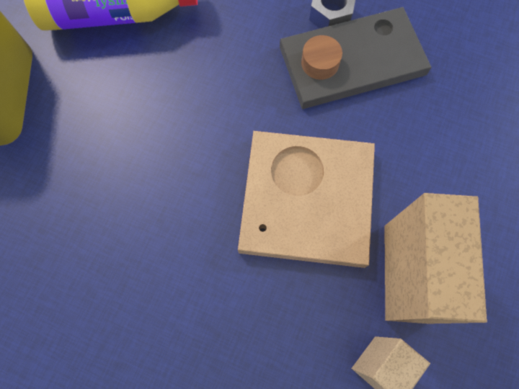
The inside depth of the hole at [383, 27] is 4 mm.
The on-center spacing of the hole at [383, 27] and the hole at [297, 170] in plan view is 136 mm.
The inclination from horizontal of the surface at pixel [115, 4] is 65 degrees.
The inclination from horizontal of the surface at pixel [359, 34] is 0 degrees.
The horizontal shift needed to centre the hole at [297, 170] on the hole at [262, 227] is 47 mm.
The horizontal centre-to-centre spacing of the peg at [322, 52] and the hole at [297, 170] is 88 mm.
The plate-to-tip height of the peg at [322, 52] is 14 mm.
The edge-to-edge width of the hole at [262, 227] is 5 mm.
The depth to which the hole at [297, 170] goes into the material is 5 mm.
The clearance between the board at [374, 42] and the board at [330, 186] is 27 mm.
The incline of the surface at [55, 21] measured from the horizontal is 89 degrees.
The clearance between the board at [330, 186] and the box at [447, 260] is 12 mm.
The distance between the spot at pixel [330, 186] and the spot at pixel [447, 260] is 101 mm.
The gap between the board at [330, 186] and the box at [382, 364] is 44 mm.
